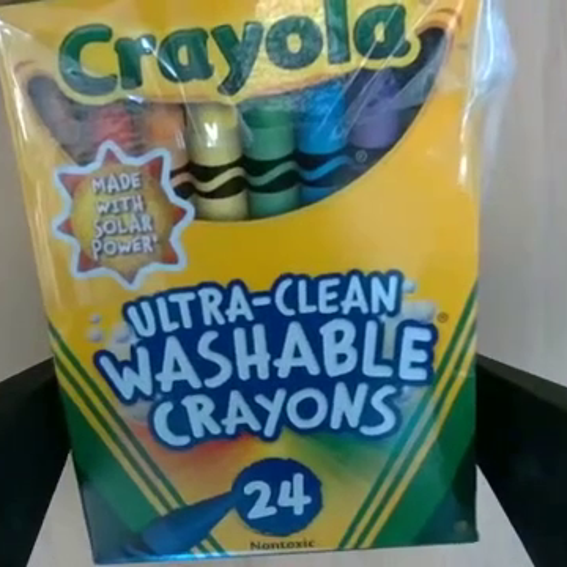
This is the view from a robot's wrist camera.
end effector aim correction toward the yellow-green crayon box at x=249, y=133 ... 0 centimeters left, 5 centimeters up
